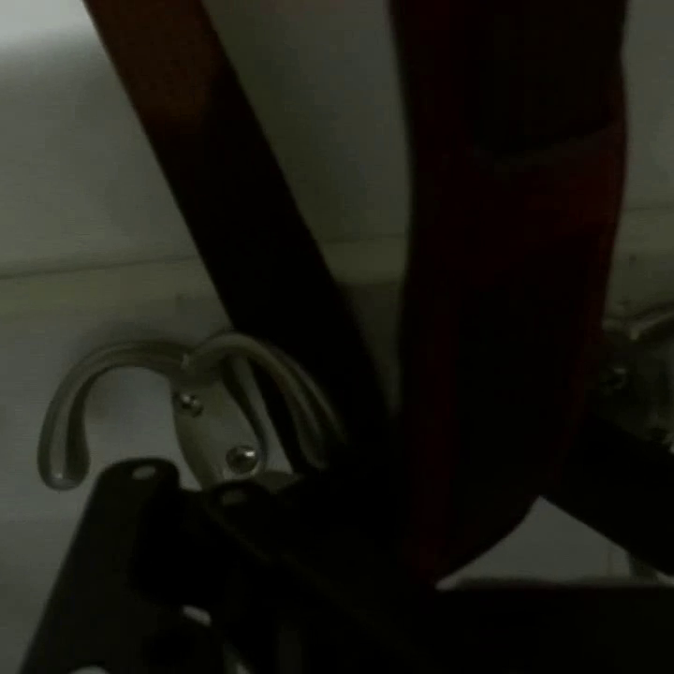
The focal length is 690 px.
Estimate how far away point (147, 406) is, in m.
0.17
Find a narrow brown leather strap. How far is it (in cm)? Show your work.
Position in the image: (275, 286)
Endpoints: (195, 239), (290, 194)
Apparent span = sqrt((290 - 195)**2 + (239 - 194)**2) = 105 px
True span ~ 2.2 cm
Depth = focal length * true span / apparent span = 690 * 2.2 / 105 = 14.5 cm
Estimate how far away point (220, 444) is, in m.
0.17
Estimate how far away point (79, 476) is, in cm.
15.5
